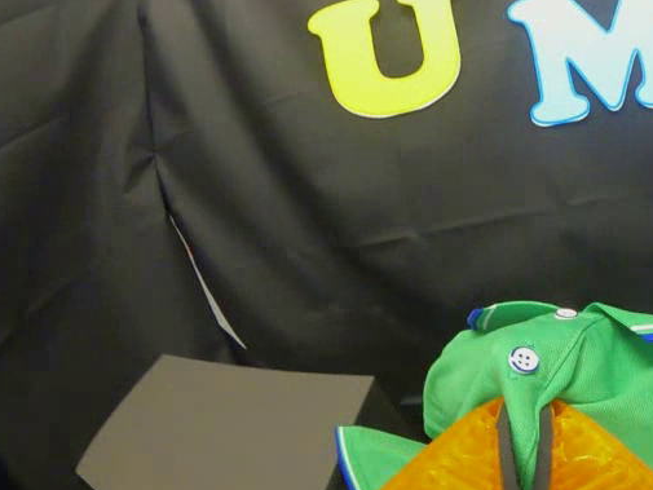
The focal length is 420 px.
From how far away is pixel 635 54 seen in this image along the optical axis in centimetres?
53.8

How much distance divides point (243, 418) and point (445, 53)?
76.9 cm

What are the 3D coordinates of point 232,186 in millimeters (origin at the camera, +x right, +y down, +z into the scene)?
(-230, -144, 967)

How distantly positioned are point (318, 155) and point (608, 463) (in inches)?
34.28

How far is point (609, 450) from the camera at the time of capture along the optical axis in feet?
0.27

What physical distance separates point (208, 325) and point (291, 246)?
311 millimetres

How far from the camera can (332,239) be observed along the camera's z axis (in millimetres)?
962

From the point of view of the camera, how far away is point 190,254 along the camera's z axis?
1.01 m

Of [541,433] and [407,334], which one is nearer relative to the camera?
[541,433]

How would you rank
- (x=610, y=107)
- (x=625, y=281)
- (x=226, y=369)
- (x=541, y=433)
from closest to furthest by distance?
(x=541, y=433)
(x=226, y=369)
(x=610, y=107)
(x=625, y=281)

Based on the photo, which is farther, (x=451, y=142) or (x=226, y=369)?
(x=451, y=142)

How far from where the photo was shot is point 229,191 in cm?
97.1

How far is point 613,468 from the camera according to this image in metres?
0.07

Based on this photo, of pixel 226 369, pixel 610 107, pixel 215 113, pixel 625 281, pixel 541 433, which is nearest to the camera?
pixel 541 433

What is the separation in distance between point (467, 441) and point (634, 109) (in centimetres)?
77.4

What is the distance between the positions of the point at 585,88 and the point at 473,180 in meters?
0.30

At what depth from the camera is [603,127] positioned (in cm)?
62.5

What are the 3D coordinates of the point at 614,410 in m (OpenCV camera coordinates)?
(0.088, 0.067, 0.107)

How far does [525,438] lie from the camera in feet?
0.34

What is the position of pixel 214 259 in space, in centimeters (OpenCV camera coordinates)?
(-28.2, 3.9, 100.8)

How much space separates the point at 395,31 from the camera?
75.9 cm

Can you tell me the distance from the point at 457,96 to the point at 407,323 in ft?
1.93

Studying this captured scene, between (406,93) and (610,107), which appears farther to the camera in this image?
(406,93)
